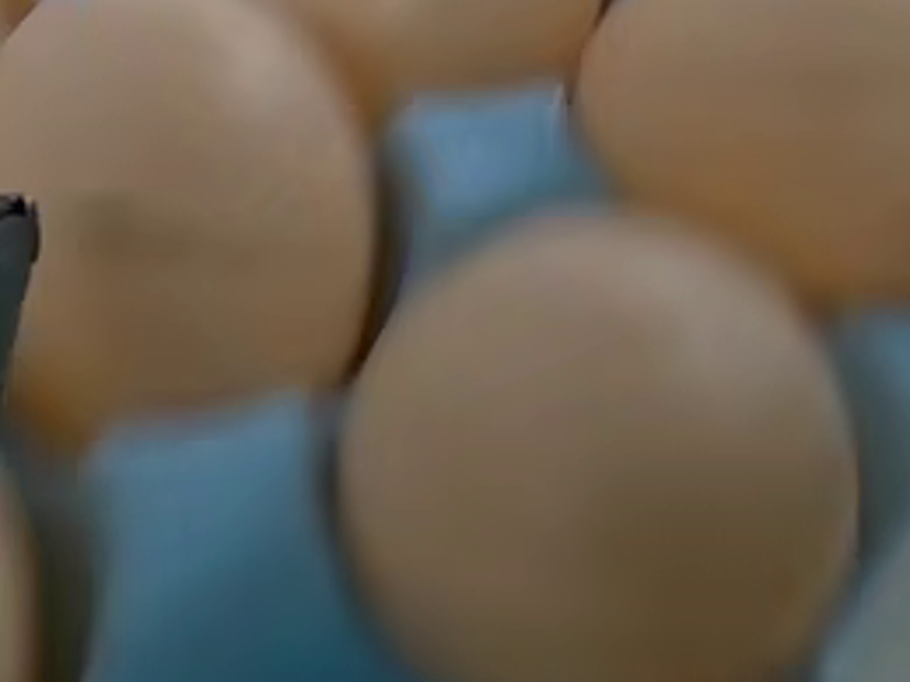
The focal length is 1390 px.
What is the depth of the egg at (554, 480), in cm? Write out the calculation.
Actual size ≈ 3.9 cm
Edge pixels: (337, 480), (855, 480)
Apparent size = 855 − 337 = 518 px
Distance = focal length × actual size / apparent size = 1390 × 3.9 / 518 = 10.5 cm
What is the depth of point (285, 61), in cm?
13.0
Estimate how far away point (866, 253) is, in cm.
12.2
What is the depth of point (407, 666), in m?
0.099
